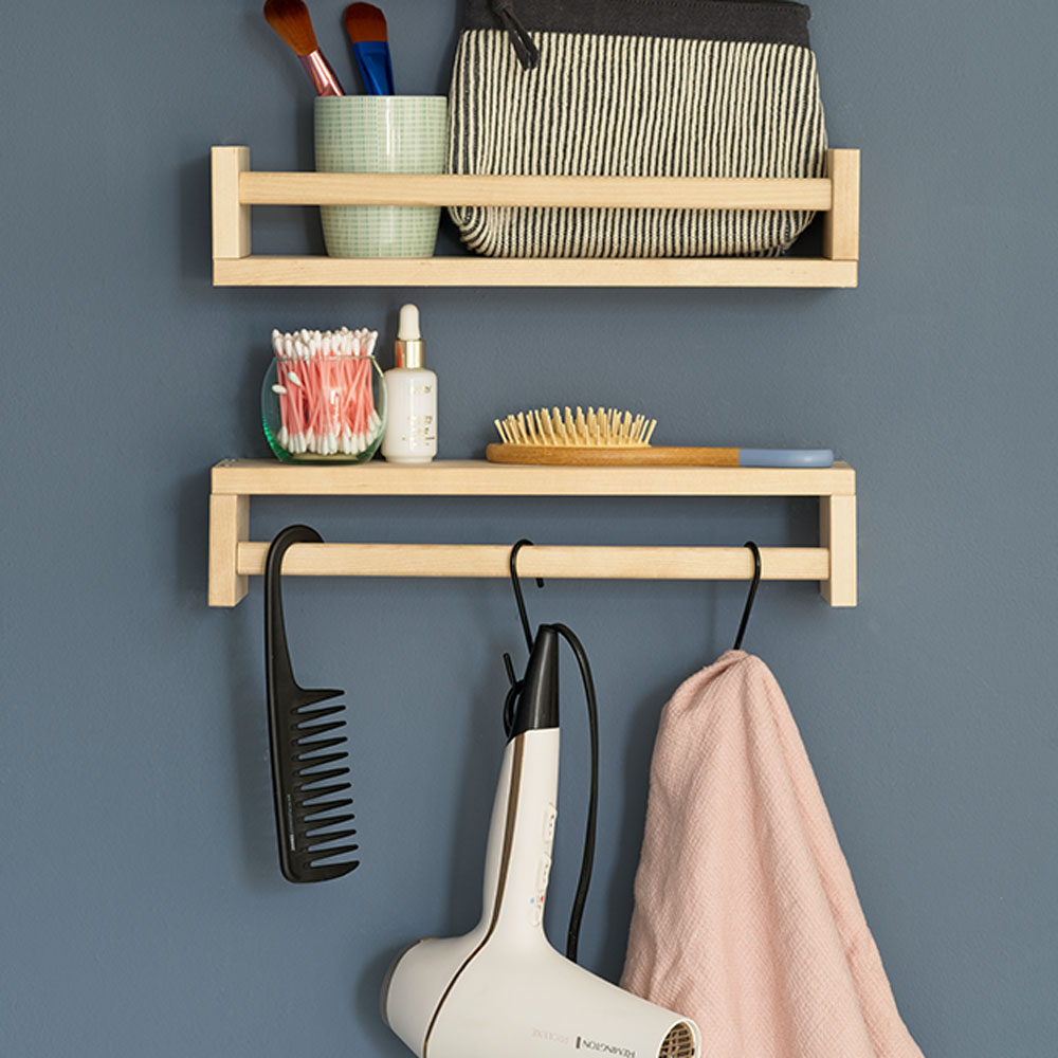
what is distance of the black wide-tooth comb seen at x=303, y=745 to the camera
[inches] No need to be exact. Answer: 45 in
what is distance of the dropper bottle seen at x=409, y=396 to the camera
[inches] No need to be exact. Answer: 45 in
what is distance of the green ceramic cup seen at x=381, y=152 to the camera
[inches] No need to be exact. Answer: 44 in
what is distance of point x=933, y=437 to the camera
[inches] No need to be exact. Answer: 46 in
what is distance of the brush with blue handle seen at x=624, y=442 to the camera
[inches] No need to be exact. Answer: 45 in
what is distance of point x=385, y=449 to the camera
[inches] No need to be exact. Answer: 45 in
